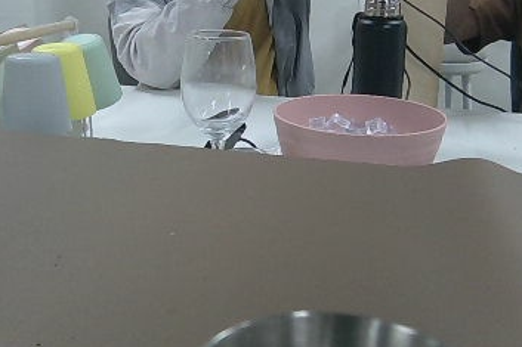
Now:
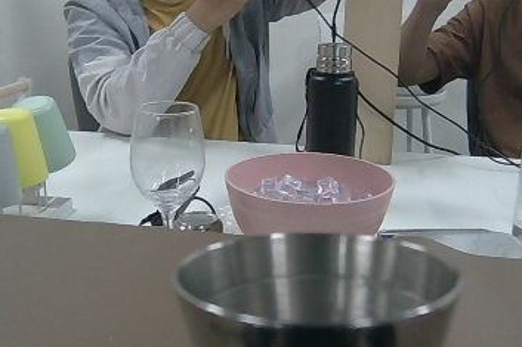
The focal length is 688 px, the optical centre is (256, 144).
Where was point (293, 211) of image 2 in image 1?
[344, 143]
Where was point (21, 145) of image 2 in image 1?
[70, 77]
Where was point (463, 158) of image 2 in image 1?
[508, 115]
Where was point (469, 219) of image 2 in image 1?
[518, 166]
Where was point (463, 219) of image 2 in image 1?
[512, 166]
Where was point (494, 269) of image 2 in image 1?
out of view
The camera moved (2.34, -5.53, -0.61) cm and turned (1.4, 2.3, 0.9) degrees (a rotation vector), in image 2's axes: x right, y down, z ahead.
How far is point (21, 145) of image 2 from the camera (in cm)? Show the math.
In image 1: (70, 77)
Lens distortion: small
Corrected for the turn = (70, 77) rotated by (-1.4, -2.3, -0.9) degrees = (40, 96)
Disparity in y = 96 - 145 = -49 px
Pixels from centre = 96 - 144 = -48 px
Depth = (focal length * move down - pixels from centre * move ahead) / disparity = (688 * (-5.53) - (-48) * (-0.61)) / (-49) = (-3804.64 - 29.28) / (-49) = -3833.92 / (-49) = 78.2 cm
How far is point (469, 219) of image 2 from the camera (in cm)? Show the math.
In image 1: (518, 166)
Lens distortion: small
Corrected for the turn = (518, 166) rotated by (-1.4, -2.3, -0.9) degrees = (488, 179)
Disparity in y = 179 - 219 = -40 px
Pixels from centre = 179 - 144 = 35 px
Depth = (focal length * move down - pixels from centre * move ahead) / disparity = (688 * (-5.53) - 35 * (-0.61)) / (-40) = (-3804.64 - (-21.35)) / (-40) = -3783.29 / (-40) = 94.6 cm
